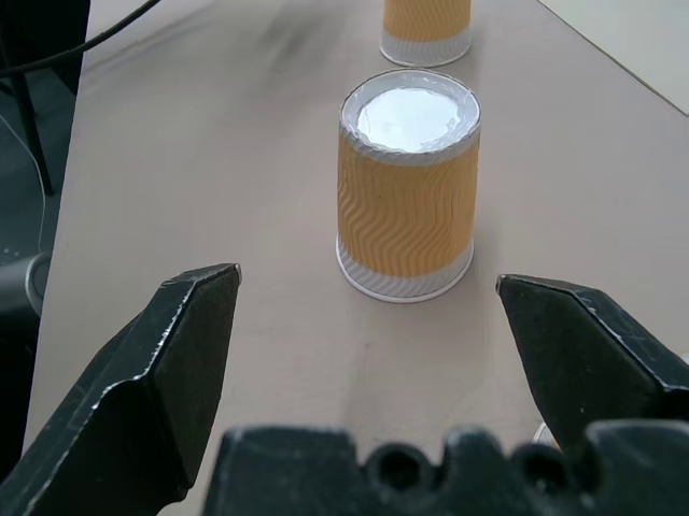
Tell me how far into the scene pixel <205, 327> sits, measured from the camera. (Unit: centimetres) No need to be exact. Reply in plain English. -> Pixel <205, 327> is at a depth of 8 centimetres.
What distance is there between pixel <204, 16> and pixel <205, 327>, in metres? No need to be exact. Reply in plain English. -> The Euclidean distance from pixel <204, 16> to pixel <205, 327> measures 0.42 metres.
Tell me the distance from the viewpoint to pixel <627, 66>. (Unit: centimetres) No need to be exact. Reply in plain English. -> Pixel <627, 66> lies at roughly 32 centimetres from the camera.
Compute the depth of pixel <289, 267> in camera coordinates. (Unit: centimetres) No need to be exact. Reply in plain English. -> Relative to the camera, pixel <289, 267> sits at a depth of 23 centimetres.
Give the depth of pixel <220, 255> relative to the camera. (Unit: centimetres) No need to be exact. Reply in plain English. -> The z-distance from the camera to pixel <220, 255> is 24 centimetres.
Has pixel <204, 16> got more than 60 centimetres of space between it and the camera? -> no
